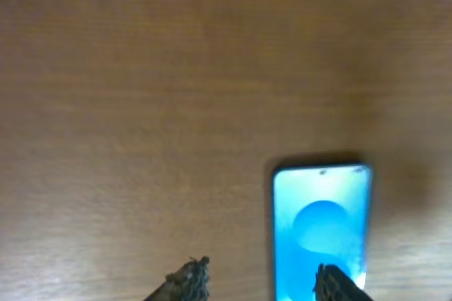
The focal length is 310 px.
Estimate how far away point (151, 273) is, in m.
0.240
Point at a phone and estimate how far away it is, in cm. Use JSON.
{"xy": [322, 193], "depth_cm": 22.7}
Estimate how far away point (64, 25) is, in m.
0.179
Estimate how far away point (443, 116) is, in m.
0.230
